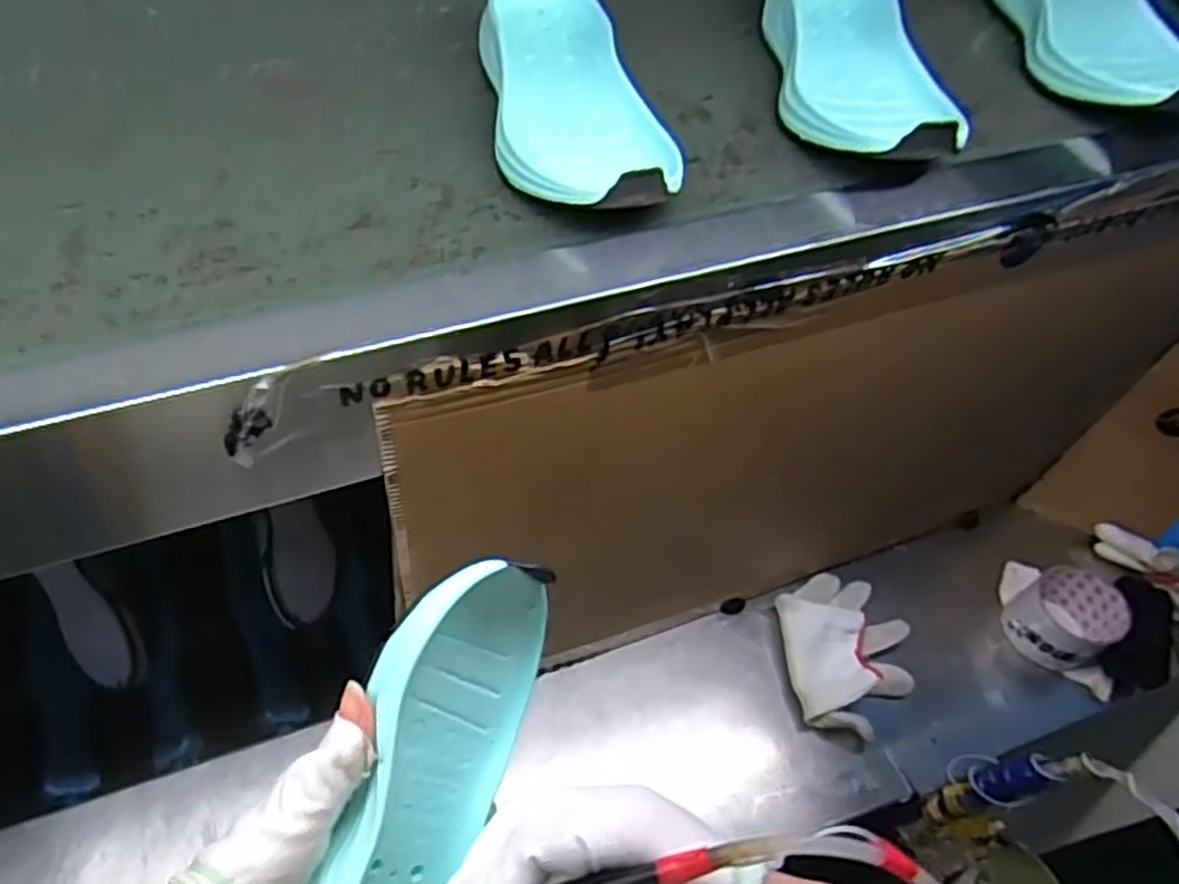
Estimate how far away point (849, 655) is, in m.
0.704
